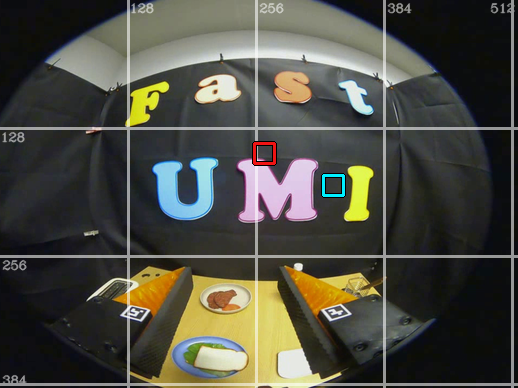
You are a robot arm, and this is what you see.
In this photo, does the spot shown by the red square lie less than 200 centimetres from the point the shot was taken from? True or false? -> true
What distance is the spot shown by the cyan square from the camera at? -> 77.2 centimetres
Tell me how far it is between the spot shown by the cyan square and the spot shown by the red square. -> 36.0 centimetres
